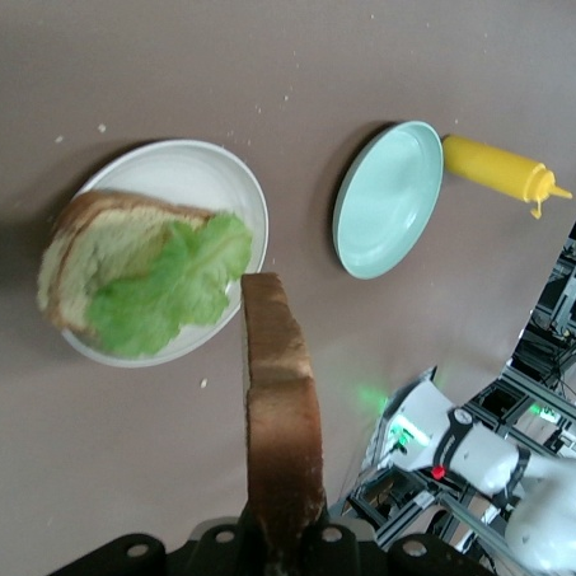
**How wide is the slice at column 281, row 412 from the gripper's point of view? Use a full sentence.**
The physical width of the slice at column 281, row 412 comes out to 0.017 metres.

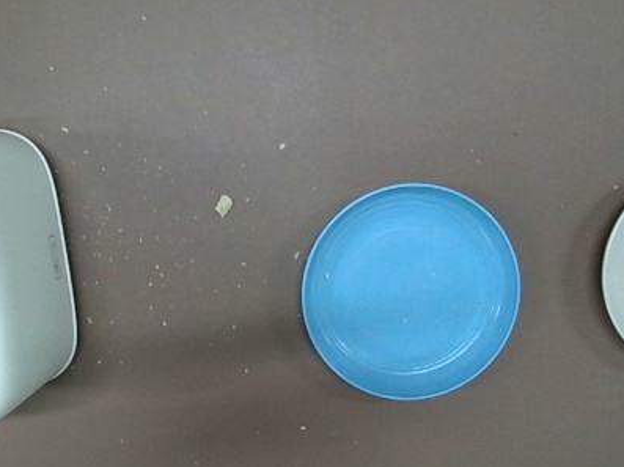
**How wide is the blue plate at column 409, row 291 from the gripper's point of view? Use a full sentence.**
The physical width of the blue plate at column 409, row 291 comes out to 0.201 metres.

